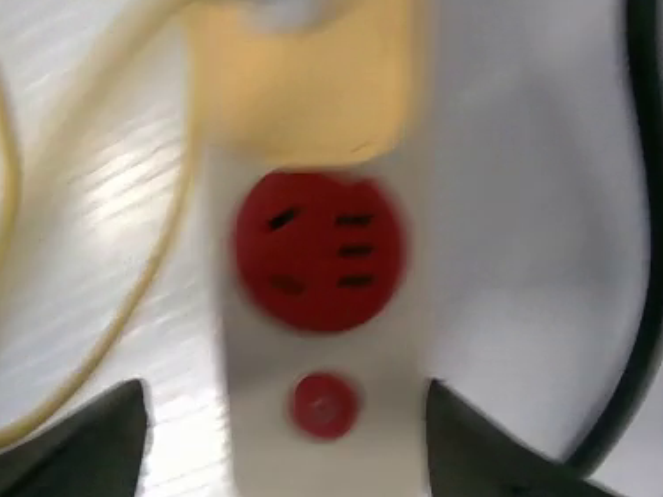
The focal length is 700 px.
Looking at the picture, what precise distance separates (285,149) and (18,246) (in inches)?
3.28

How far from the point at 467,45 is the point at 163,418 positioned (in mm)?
122

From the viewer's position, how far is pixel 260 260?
0.466 ft

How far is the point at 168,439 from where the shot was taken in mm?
186

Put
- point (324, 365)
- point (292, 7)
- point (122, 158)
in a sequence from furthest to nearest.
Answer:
point (122, 158) > point (324, 365) > point (292, 7)

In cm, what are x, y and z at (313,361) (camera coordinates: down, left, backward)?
(2.5, 0.4, -15.0)

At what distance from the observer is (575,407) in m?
0.182

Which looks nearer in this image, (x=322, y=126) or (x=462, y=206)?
(x=322, y=126)

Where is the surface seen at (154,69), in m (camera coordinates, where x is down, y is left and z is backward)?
(-0.042, 0.041, -0.165)

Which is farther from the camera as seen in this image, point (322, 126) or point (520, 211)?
point (520, 211)

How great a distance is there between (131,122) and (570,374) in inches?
5.01

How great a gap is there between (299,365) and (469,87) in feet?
0.246

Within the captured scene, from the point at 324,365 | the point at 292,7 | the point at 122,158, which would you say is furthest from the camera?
the point at 122,158

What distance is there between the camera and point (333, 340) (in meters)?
0.148

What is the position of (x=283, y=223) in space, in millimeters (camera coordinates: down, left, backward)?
(-5, 10, -141)

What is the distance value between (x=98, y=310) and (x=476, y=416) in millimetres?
105

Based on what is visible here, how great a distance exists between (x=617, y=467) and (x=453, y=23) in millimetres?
123

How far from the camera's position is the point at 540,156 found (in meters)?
0.168

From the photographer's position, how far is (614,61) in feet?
0.536

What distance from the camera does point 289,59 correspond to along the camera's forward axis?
130 millimetres

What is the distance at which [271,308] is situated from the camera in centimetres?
14.4

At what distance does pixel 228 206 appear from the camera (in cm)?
14.3

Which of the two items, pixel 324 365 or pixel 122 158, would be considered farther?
pixel 122 158
